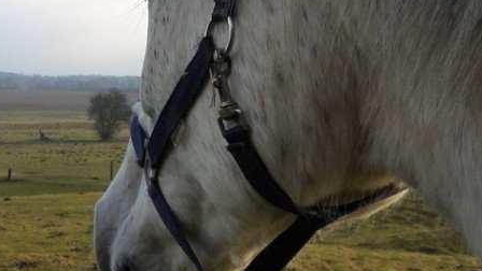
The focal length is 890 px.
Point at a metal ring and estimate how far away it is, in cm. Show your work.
Location: (229, 33)
Edge pixels: (217, 18), (229, 52)
Span in pixels = √((229 - 217)² + (52 - 18)²) = 36 px
Physical span ≈ 5.0 cm
Distance = focal length · physical span / span in pixels = 890 · 5.0 / 36 = 123.6 cm
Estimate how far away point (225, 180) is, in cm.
130.1
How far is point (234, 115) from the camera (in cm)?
124.6
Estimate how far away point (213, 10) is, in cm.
126.4
